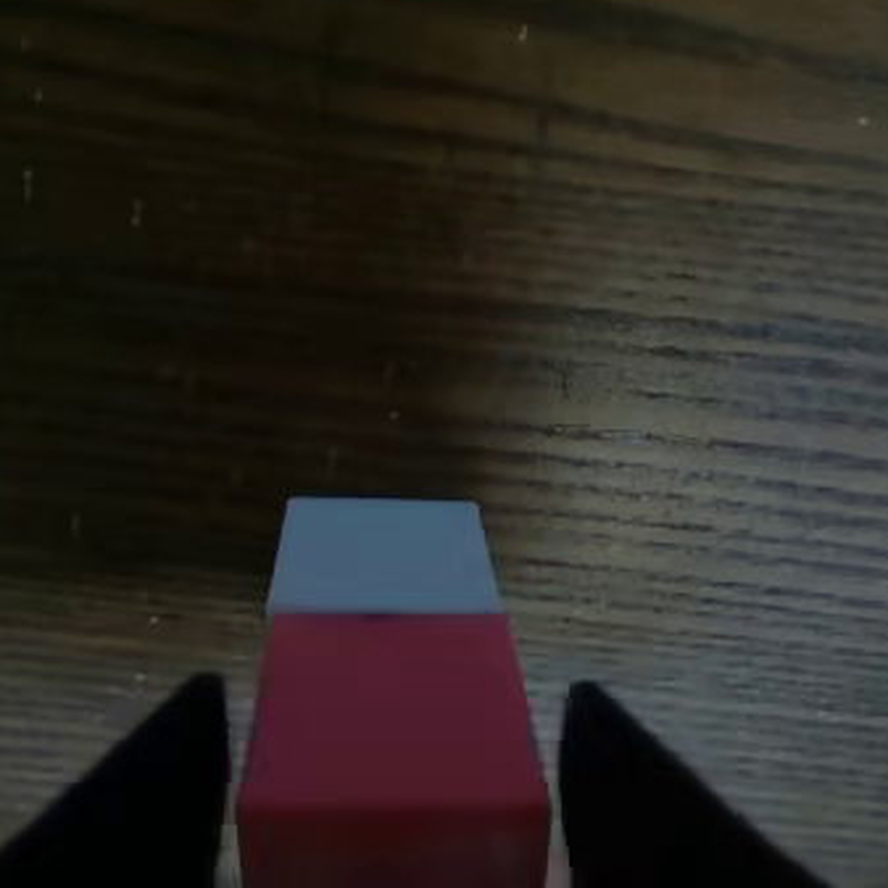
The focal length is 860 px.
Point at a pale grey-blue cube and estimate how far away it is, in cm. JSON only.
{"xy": [380, 557], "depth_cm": 10.0}
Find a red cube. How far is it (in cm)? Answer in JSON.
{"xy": [391, 799], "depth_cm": 6.6}
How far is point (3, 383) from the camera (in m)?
0.111
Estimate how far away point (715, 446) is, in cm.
11.5
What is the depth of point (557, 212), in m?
0.105
